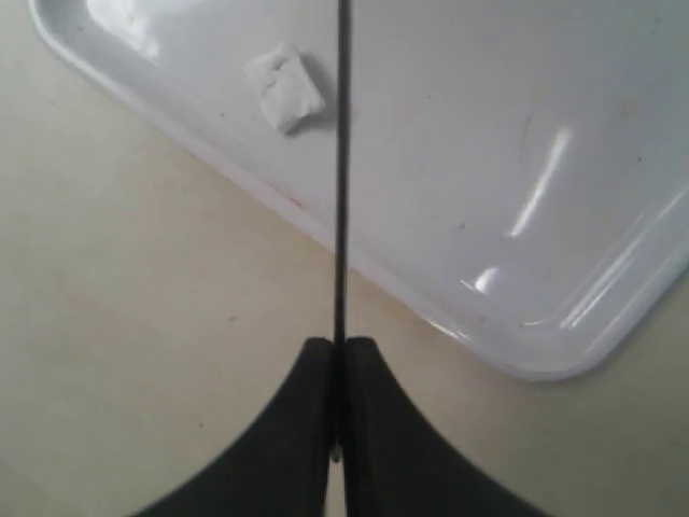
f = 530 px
Check: the spot at pixel (30, 103) nearer than 100 mm to camera? Yes or no?
Answer:
no
quick check: the spot at pixel (382, 108) or the spot at pixel (130, 427) closer to cam? Use a full sentence.
Answer:
Of the spot at pixel (382, 108) and the spot at pixel (130, 427), nearest the camera position is the spot at pixel (382, 108).
What's the 3D distance the spot at pixel (634, 455) to the spot at pixel (30, 103) in mm? No need to be exact. Use a full sentence.
Answer:
The spot at pixel (30, 103) lies at a distance from the spot at pixel (634, 455) of about 277 mm.
What's the distance from my viewpoint to the spot at pixel (548, 402) in mm? No need to be exact. Use a full sentence.
Answer:
The range from the camera to the spot at pixel (548, 402) is 208 mm.
Distance of the spot at pixel (323, 317) from camera < 400 mm? Yes or no?
Answer:
yes
Depth estimate for the spot at pixel (678, 135), please. I need it in mm. No need to be exact. Use a full sentence.
Answer:
Looking through the camera, the spot at pixel (678, 135) is about 188 mm away.
How far away from the viewer does the spot at pixel (634, 455) sit in mm? No need to be exact. Use a full sentence.
Answer:
The spot at pixel (634, 455) sits 206 mm from the camera.
